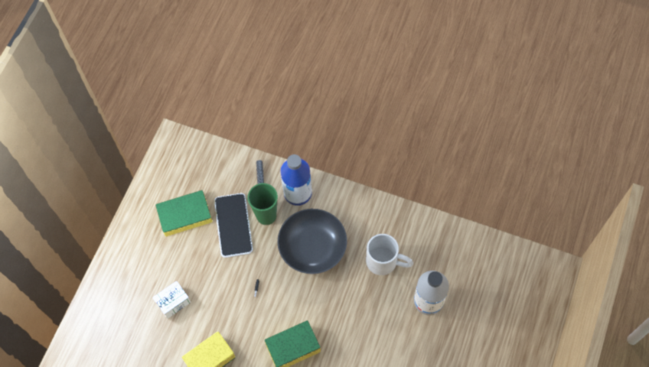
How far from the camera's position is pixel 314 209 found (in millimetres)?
2072

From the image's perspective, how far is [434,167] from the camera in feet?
9.269

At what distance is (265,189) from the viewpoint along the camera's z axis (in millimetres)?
2043

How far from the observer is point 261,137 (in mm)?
2879

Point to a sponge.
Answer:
(292,345)

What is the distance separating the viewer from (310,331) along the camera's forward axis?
6.423ft

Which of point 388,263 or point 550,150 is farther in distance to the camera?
point 550,150

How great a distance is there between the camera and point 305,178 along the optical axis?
2.012 meters

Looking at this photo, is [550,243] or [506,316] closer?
[506,316]

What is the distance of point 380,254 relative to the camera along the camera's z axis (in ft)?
6.767

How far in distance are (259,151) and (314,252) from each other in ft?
0.944

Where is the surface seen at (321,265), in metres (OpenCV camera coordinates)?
(-0.006, 0.182, 2.049)

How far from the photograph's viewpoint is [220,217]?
2.102 metres

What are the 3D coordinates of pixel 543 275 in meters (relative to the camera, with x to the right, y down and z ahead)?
(0.482, 0.203, 2.039)

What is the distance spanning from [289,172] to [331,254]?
0.214 m

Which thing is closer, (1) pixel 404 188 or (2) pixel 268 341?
(2) pixel 268 341

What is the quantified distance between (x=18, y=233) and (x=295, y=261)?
646mm

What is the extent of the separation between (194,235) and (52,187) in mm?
395
